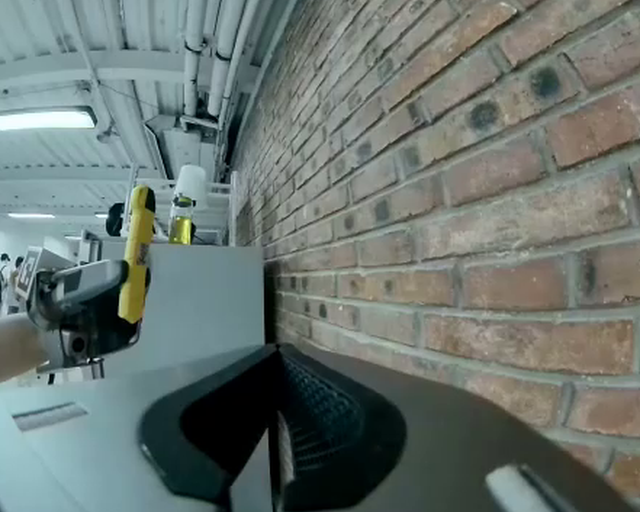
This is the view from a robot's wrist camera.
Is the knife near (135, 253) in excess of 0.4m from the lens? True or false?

False

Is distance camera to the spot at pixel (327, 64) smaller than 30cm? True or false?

False

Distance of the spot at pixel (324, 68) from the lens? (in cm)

46.7

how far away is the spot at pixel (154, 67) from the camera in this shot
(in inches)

34.4

